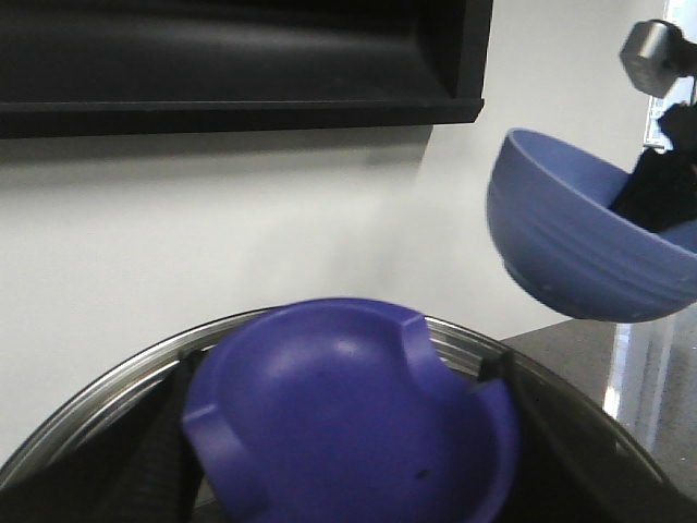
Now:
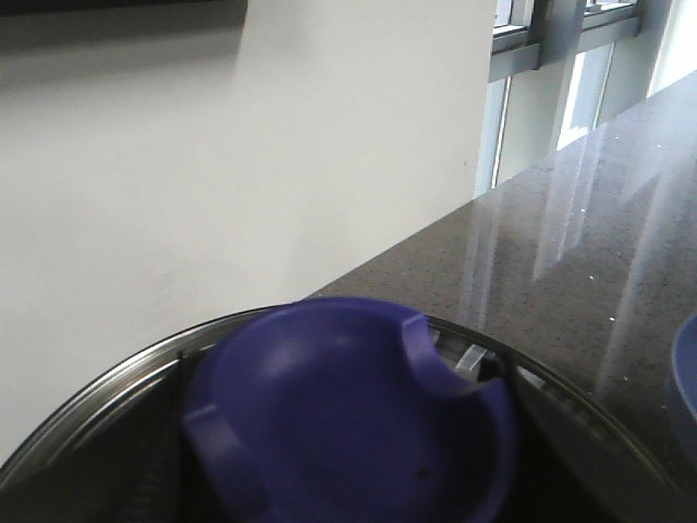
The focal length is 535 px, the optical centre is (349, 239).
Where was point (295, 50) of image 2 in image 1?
[463, 160]
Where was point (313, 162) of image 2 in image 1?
[467, 244]
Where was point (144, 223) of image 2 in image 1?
[343, 266]
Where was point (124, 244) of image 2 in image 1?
[329, 277]
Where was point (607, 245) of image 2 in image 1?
out of view
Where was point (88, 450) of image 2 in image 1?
on the gripper
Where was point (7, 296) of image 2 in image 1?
[258, 296]
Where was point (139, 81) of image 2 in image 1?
[358, 172]
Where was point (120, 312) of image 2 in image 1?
hidden
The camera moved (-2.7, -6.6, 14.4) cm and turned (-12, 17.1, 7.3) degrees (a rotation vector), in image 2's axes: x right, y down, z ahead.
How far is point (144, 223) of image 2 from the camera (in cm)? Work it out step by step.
In image 1: (343, 266)
Lens distortion: small
With the camera's turn undone = (343, 266) rotated by (12, -17.1, -7.3) degrees = (173, 162)
Shift in y = 162 - 223 = -61 px
Pixels from centre = 162 - 239 = -77 px
Depth = (focal length × move down - pixels from centre × move ahead) / shift = (535 × (-6.6) - (-77) × 14.4) / (-61) = (-3531 - (-1108.8)) / (-61) = -2422.2 / (-61) = 39.7 cm
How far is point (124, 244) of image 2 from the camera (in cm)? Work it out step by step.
In image 1: (329, 277)
Lens distortion: small
With the camera's turn undone = (329, 277) rotated by (12, -17.1, -7.3) degrees = (159, 176)
Shift in y = 176 - 244 = -68 px
Pixels from centre = 176 - 239 = -63 px
Depth = (focal length × move down - pixels from centre × move ahead) / shift = (535 × (-6.6) - (-63) × 14.4) / (-68) = (-3531 - (-907.2)) / (-68) = -2623.8 / (-68) = 38.6 cm
